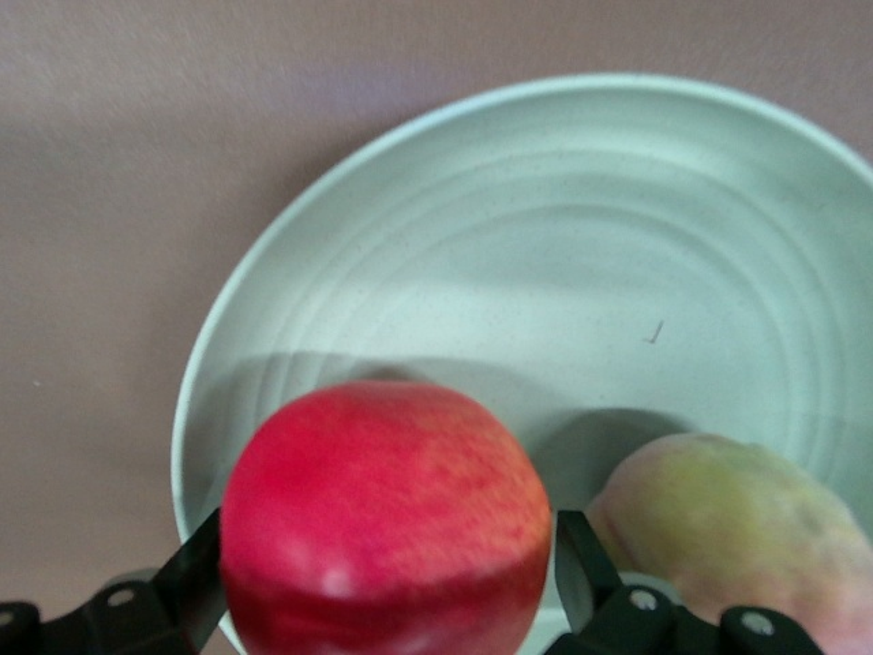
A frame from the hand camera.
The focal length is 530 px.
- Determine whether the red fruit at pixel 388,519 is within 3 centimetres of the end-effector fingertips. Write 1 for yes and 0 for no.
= 0
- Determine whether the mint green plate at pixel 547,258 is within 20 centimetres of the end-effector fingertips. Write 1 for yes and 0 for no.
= 1
